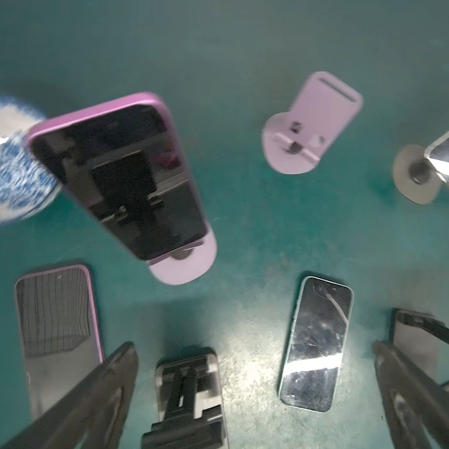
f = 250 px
> To make the flat cracked-screen phone at pixel <315, 347> as far from the camera as the purple-cased phone at pixel <122, 174>, which way would the flat cracked-screen phone at pixel <315, 347> need to move, away from the camera or toward the camera?
Toward the camera.
> If the flat cracked-screen phone at pixel <315, 347> were nudged slightly to the left from the camera's view, would the flat cracked-screen phone at pixel <315, 347> and the purple-cased phone at pixel <122, 174> end up further apart or closer together?
Closer together.
> Reading the photo as a north-up map, which of the purple-cased phone at pixel <122, 174> or the flat cracked-screen phone at pixel <315, 347> would you reach first when walking in from its southern edge?
The flat cracked-screen phone.
> Suppose a cable pulls the purple-cased phone at pixel <122, 174> and the flat cracked-screen phone at pixel <315, 347> toward the lens at the same speed. Does the flat cracked-screen phone at pixel <315, 347> arrive first?
No.
> If things can only be pushed rightward in the camera's view, which of the flat cracked-screen phone at pixel <315, 347> or the purple-cased phone at pixel <122, 174> should be pushed to widen the gap between them?
The flat cracked-screen phone.
